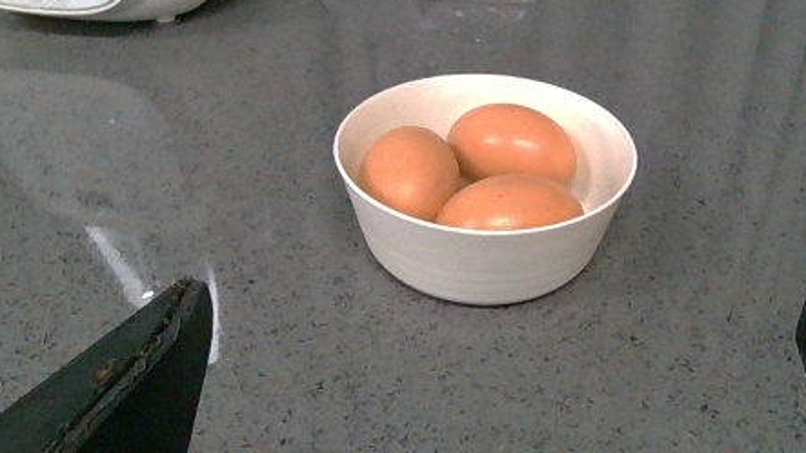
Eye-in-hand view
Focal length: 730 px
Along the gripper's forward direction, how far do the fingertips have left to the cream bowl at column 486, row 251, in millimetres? 116 millimetres.
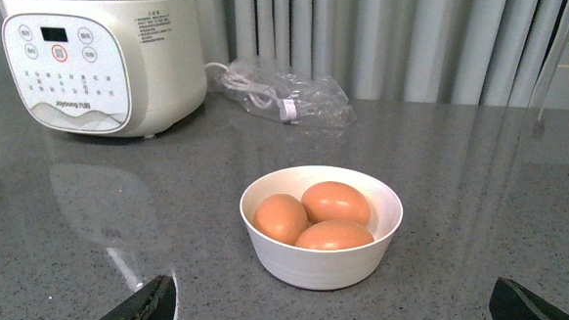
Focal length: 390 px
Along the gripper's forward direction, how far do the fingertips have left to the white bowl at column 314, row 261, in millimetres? 115 millimetres.
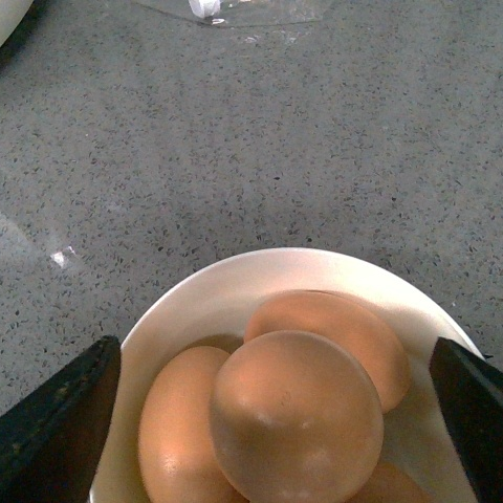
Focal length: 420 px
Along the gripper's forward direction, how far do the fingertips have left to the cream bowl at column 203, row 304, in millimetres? 39 millimetres.
